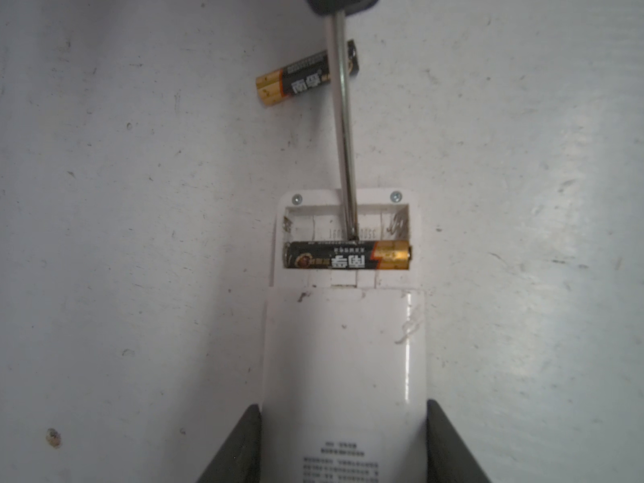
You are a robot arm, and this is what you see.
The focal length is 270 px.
Is the surface at (407, 331) less than 6.1 cm from the camera?
=> No
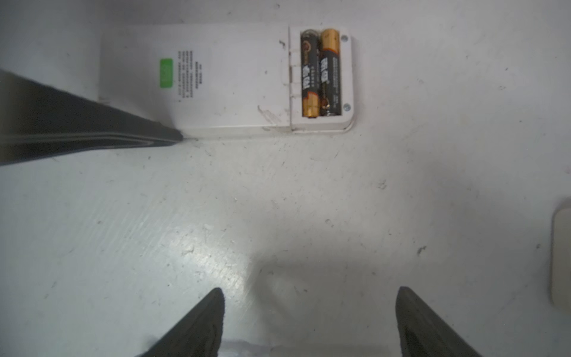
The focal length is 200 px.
Is the surface at (315, 178) less than 20 cm from the camera?
=> Yes
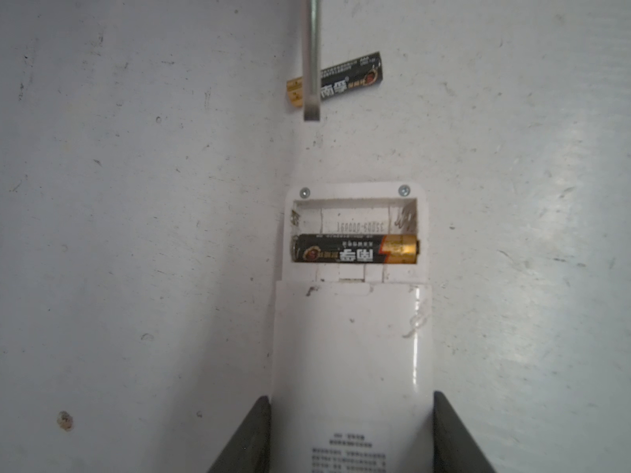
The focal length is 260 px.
Is the surface at (379, 76) less than 28 cm from the camera?
=> Yes
